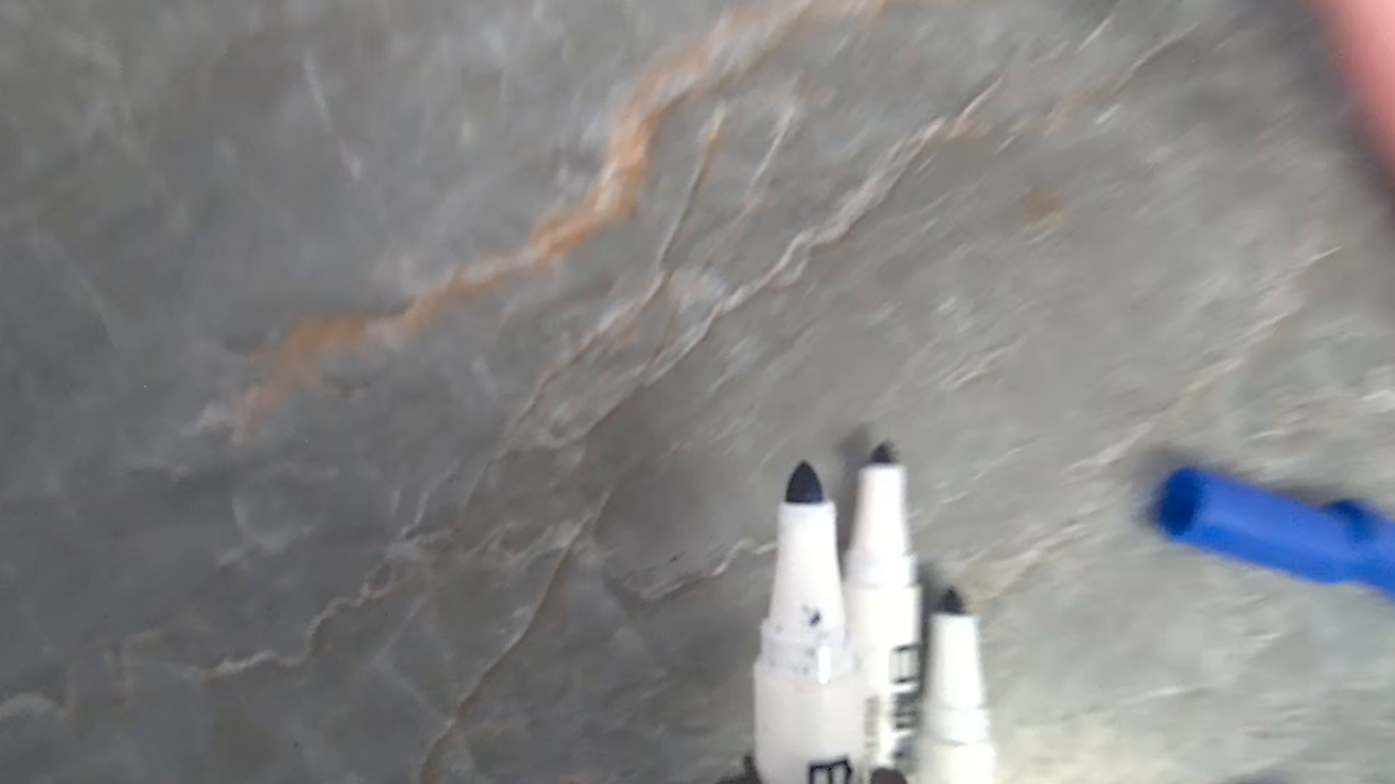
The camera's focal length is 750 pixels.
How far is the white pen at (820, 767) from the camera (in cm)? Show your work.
True size ≈ 1.3 cm
Edge pixels: (757, 772), (865, 764)
Size in pixels = √((865 − 757)² + (772 − 764)²) = 108 px
Depth = focal length × true size ÷ size in pixels = 750 × 1.3 ÷ 108 = 9.0 cm
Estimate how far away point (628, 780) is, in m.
0.127
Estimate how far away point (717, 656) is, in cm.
13.2
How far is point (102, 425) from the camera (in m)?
0.121
